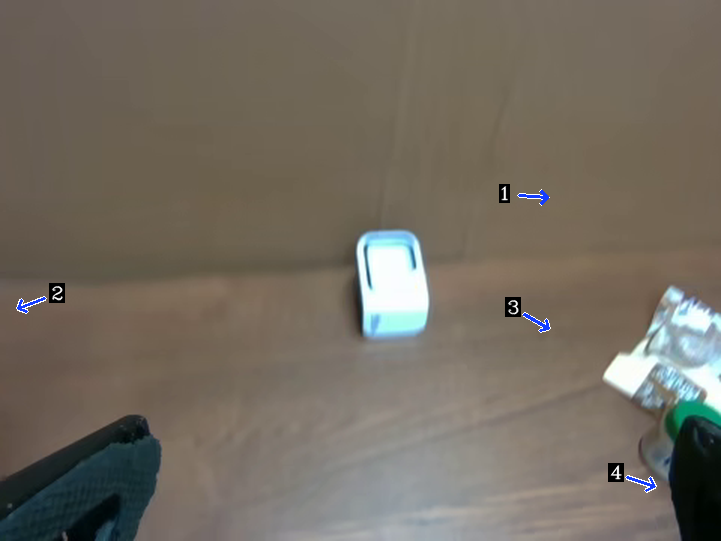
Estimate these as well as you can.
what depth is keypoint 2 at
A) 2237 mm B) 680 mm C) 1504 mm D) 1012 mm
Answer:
B)
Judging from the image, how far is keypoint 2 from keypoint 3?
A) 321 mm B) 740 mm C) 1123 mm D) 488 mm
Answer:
B)
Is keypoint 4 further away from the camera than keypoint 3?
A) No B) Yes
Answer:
A)
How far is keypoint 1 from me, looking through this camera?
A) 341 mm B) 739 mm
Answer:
B)
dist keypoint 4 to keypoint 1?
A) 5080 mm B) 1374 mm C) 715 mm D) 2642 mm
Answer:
C)
